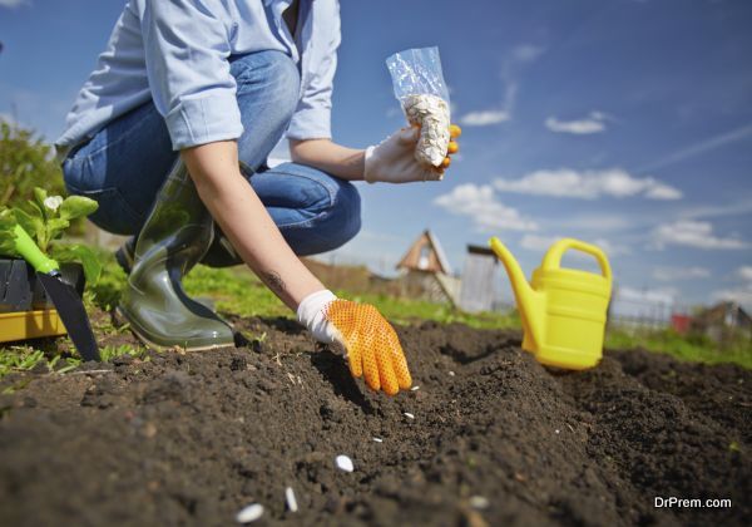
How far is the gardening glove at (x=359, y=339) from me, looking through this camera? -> The gardening glove at (x=359, y=339) sits about 1.032 metres away.
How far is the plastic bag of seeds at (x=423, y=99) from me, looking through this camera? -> The plastic bag of seeds at (x=423, y=99) sits about 1.275 metres away.
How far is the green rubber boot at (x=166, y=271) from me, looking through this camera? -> The green rubber boot at (x=166, y=271) sits about 1.278 metres away.
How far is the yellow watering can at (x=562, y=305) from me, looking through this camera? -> The yellow watering can at (x=562, y=305) sits about 1.551 metres away.
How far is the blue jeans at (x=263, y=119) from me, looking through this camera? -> The blue jeans at (x=263, y=119) sits about 1.288 metres away.
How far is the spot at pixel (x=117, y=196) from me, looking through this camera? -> The spot at pixel (x=117, y=196) sits about 1.380 metres away.
